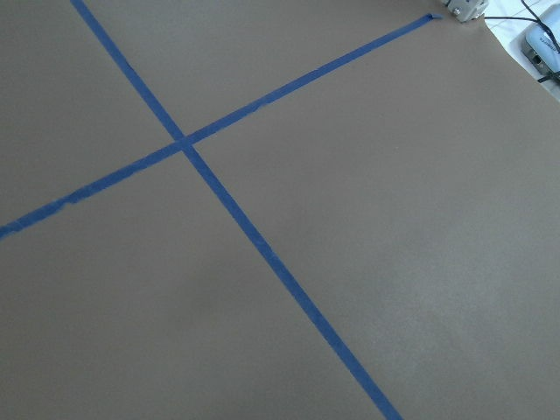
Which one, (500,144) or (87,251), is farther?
(500,144)

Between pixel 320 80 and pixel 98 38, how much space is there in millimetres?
214

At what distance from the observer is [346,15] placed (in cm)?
45.7

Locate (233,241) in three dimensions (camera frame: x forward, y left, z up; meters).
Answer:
(0.319, 0.038, -0.026)

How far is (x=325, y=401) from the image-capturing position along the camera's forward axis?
28.5cm

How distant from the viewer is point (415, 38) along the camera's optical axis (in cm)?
46.4

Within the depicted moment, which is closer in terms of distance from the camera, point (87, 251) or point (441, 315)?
point (87, 251)

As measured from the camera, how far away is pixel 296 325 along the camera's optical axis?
0.993 ft

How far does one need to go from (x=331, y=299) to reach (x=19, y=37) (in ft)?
1.158

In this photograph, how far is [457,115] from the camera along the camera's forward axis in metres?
0.428

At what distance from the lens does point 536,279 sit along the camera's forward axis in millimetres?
364

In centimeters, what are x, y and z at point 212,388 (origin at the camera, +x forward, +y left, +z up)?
(27.3, 4.7, -12.2)

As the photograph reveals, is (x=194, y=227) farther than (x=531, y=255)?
No

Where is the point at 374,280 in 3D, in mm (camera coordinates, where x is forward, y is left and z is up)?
(331, -77, -59)

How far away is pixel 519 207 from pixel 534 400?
173 mm

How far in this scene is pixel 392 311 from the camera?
323mm

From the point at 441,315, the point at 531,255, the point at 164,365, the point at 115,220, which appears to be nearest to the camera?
the point at 164,365

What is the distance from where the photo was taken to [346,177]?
367mm

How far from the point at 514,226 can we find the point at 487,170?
6.1cm

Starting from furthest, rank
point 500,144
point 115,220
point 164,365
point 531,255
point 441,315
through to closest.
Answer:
point 500,144 > point 531,255 > point 441,315 > point 115,220 > point 164,365

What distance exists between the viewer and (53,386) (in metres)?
0.255

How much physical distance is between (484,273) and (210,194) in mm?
247
